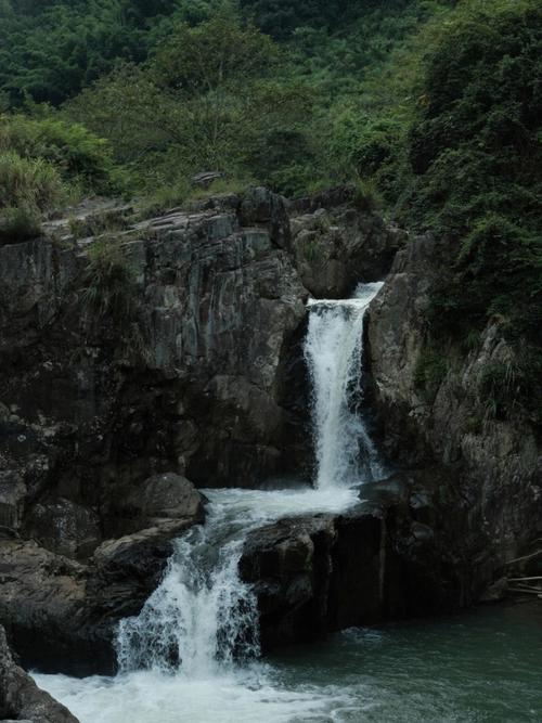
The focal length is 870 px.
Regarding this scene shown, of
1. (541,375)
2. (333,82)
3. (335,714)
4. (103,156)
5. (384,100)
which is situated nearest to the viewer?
(335,714)

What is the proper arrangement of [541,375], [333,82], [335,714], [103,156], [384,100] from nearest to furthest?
[335,714] < [541,375] < [103,156] < [384,100] < [333,82]

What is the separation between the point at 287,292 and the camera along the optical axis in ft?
55.0

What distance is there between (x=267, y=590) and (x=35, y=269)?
6.84 meters

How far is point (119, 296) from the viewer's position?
50.1ft

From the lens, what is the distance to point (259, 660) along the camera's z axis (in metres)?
11.9

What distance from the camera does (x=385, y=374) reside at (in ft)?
53.1

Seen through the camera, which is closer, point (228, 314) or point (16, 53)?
point (228, 314)

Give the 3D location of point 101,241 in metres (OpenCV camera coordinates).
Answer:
(-2.99, -2.12, 15.37)

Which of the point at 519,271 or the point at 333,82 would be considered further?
the point at 333,82

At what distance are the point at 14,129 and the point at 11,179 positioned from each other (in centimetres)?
383

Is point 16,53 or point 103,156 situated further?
point 16,53

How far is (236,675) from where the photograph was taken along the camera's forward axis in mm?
11539

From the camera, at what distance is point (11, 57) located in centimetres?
4056

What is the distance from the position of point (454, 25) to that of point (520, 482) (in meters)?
10.4

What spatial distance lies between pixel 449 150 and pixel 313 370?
219 inches

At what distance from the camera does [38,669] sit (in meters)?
11.7

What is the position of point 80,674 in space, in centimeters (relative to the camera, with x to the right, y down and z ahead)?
(-253, 417, 1160)

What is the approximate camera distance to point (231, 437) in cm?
1606

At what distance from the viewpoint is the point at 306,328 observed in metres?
17.0

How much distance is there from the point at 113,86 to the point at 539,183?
47.3 feet

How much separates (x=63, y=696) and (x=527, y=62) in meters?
14.5

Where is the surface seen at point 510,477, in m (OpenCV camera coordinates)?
(3.95, 1.92, 14.41)
